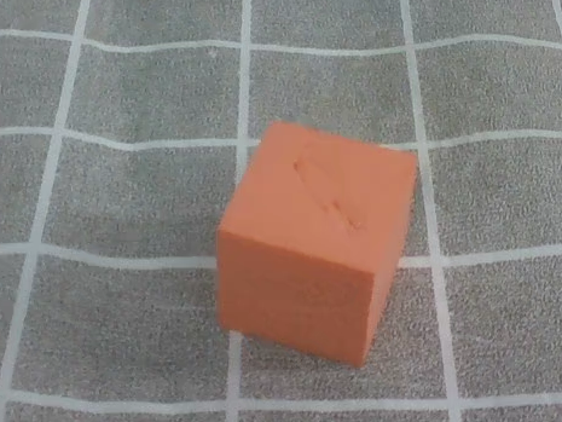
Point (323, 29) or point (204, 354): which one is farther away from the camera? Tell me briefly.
Point (323, 29) is further.
